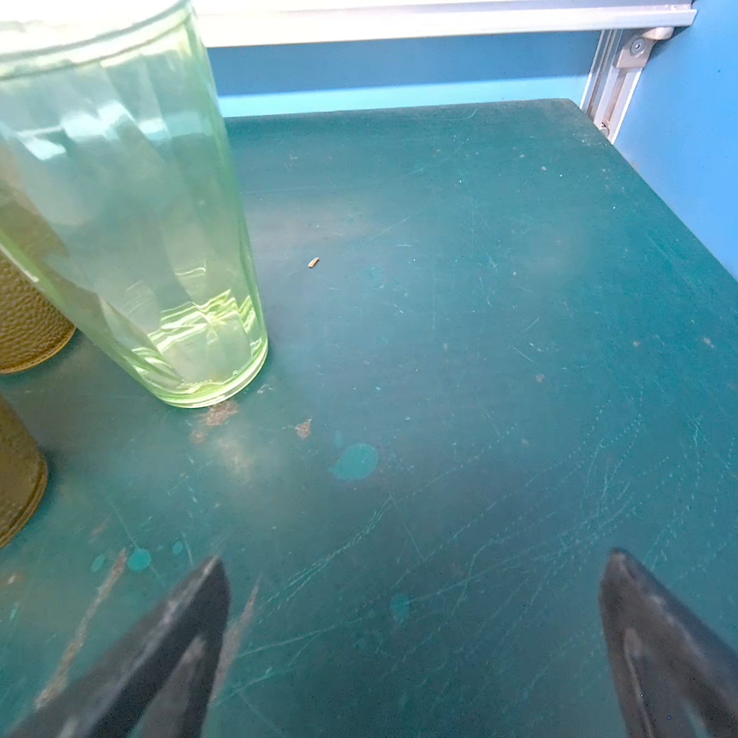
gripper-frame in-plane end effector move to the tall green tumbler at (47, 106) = Left: 8 cm and up: 9 cm
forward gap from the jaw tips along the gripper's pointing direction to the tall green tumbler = 4 cm
